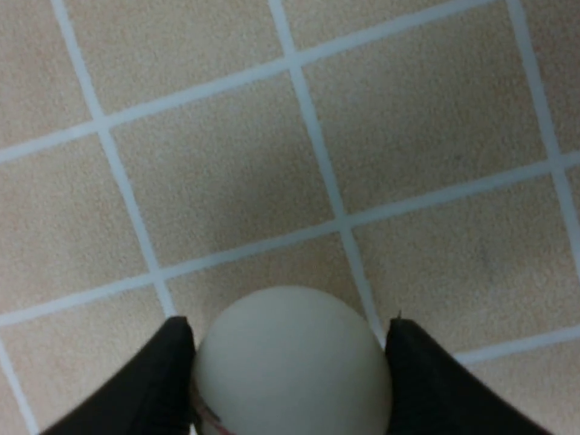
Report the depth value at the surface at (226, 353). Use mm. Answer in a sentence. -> From where the picture was taken, the surface at (226, 353) is about 96 mm away.
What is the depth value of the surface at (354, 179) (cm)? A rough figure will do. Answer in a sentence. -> Along the camera's viewing axis, the surface at (354, 179) is 13 cm out.
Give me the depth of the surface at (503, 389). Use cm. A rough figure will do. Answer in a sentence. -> The distance between the lens and the surface at (503, 389) is 13 cm.
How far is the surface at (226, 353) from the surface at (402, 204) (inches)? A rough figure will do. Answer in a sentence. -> The vector from the surface at (226, 353) to the surface at (402, 204) has a length of 2 in.
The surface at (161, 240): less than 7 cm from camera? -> no
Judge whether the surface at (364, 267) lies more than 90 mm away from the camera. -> yes
